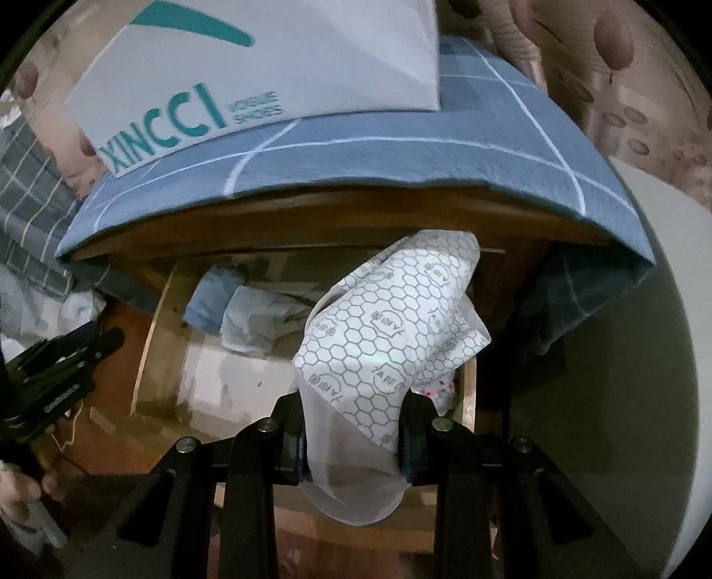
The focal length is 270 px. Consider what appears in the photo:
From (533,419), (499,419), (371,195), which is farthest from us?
(499,419)

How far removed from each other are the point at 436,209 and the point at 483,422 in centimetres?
48.3

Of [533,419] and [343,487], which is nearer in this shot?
[343,487]

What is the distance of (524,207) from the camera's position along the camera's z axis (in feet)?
0.298

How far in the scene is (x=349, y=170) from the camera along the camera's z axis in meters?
0.077

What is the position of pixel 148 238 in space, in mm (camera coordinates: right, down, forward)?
(-134, -41, 137)

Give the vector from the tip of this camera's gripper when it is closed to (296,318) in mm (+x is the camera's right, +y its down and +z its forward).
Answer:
(-67, -18, 169)

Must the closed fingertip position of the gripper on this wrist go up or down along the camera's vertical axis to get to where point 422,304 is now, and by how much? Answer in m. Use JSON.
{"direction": "up", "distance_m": 0.035}

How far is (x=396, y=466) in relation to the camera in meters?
0.080

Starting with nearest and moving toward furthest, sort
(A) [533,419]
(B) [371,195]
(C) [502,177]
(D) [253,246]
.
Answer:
(C) [502,177] → (B) [371,195] → (D) [253,246] → (A) [533,419]

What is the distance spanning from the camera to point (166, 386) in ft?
0.934

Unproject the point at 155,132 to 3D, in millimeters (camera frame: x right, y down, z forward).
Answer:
(-145, -123, 130)

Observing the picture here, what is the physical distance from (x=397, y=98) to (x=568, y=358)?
0.271 meters

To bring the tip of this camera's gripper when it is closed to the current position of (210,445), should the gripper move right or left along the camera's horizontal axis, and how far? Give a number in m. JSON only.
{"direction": "left", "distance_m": 0.048}

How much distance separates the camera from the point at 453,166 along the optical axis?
71mm

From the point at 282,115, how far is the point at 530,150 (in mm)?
125

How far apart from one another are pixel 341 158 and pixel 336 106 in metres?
0.064

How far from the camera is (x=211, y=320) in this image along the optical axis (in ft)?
0.975

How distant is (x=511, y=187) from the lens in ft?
0.218

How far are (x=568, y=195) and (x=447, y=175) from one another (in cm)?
4.4

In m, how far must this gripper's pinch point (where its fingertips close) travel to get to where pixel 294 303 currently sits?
0.182

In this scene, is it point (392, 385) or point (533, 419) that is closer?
point (392, 385)

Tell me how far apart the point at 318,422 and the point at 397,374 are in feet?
0.100

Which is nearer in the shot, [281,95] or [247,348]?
[281,95]

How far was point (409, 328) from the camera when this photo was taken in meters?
0.095

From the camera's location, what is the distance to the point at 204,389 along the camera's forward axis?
0.981ft

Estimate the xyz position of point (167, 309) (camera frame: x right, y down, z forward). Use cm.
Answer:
(-24.4, 1.0, 29.6)
